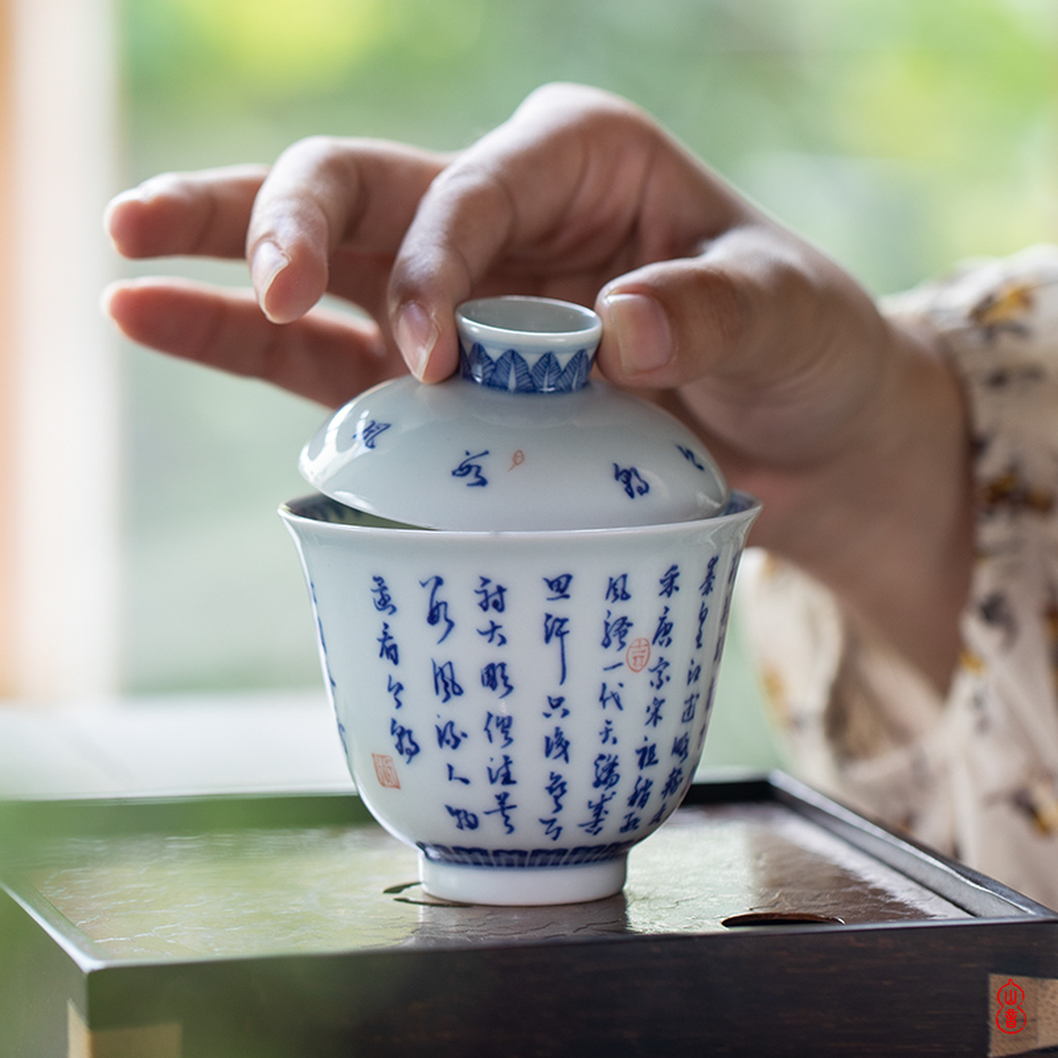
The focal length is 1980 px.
Compare the depth of point (320, 816) and the white porcelain bowl; which is closer to the camera?
Answer: the white porcelain bowl
Find the distance between point (476, 873) and the porcelain lid at pixel (515, 437). Give it in cm.
Answer: 8.6 centimetres
How far does the porcelain lid lie from the point of view of this shot in cm?
Answer: 36.3 centimetres
Could you work out the distance between the lid knob at pixel (527, 344) and the white porcelain bowl at pixel (519, 688) in cm?
Answer: 6.4 centimetres
Let me know the depth of the lid knob. Give it in cm.
Answer: 37.1 centimetres
